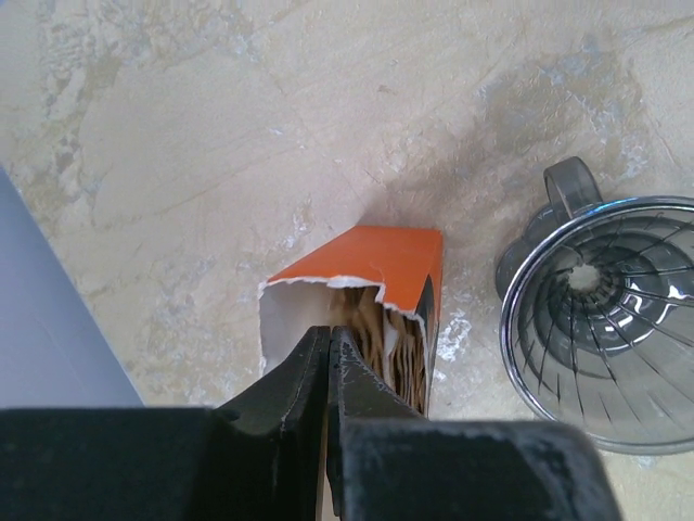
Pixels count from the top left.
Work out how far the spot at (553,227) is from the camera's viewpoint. approx. 231 millimeters
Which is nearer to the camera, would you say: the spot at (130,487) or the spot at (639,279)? the spot at (130,487)
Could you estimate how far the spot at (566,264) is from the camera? approx. 229 millimeters
